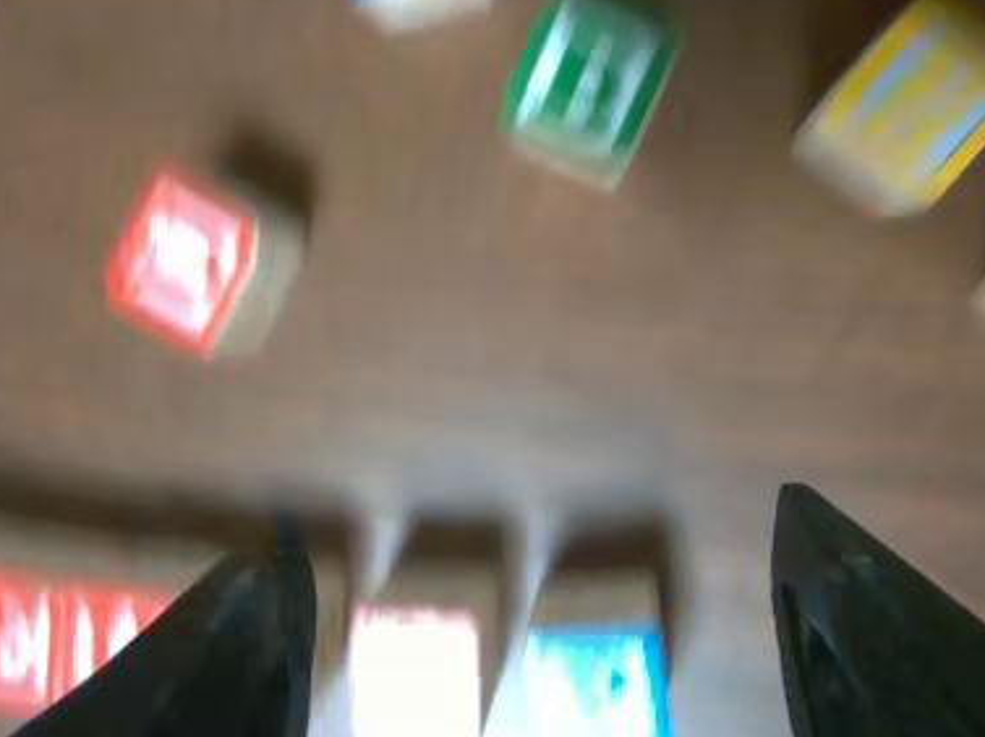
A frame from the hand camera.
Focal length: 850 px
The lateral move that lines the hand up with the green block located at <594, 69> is 1.6 centimeters right.
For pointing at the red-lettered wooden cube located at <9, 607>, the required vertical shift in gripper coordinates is down.
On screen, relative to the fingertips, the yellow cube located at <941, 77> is higher.
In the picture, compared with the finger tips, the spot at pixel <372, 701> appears lower.
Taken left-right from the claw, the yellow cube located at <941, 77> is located 8.6 centimeters right.
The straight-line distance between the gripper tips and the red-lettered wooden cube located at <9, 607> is 17.1 centimeters.
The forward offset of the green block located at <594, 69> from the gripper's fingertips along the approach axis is 11.2 centimeters.
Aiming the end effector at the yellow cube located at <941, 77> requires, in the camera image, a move up.
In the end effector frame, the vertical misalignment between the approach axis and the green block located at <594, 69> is 3.3 centimeters up.
